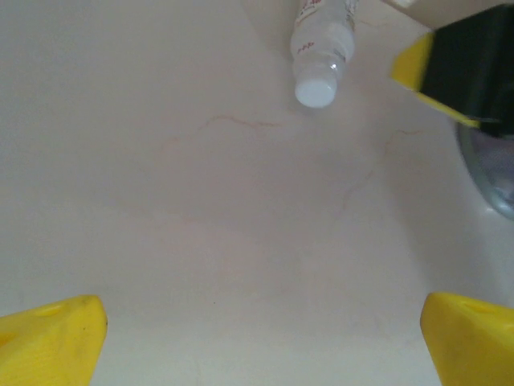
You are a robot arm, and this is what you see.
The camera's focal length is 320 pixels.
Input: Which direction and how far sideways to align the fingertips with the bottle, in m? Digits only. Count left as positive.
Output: -0.060
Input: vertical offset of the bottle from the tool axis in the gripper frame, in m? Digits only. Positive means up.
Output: 0.073
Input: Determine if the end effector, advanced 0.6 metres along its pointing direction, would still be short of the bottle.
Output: no
